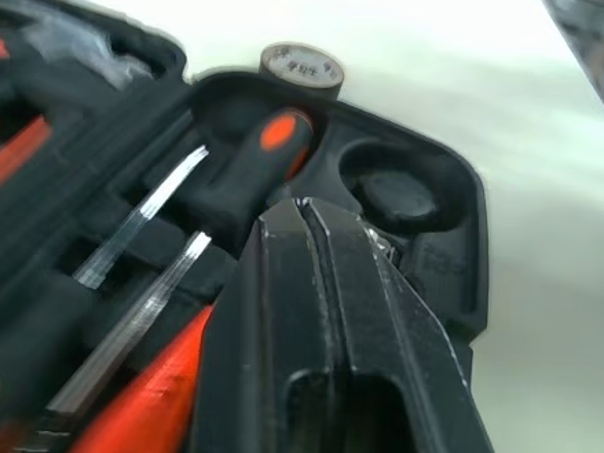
Check whether the distance from the camera to the tape roll located at (x=303, y=68) exceeds 20 cm. Yes or no?
Yes.

Is the gap between the camera and the spot at pixel (x=304, y=138) smaller than 30 cm? Yes or no?
Yes.

So how far away from us is the spot at pixel (x=185, y=179) in this picture in cm? No need to be exact.
19 cm.

Is the spot at pixel (x=198, y=243) further back in the scene than the spot at pixel (x=123, y=65)? Yes or no?
No.

Which is the more faraway one, the spot at pixel (x=3, y=419) or the spot at pixel (x=77, y=57)?
The spot at pixel (x=77, y=57).

What's the range from the camera to the spot at pixel (x=40, y=409) in cm? No need to be exact.
13 cm.

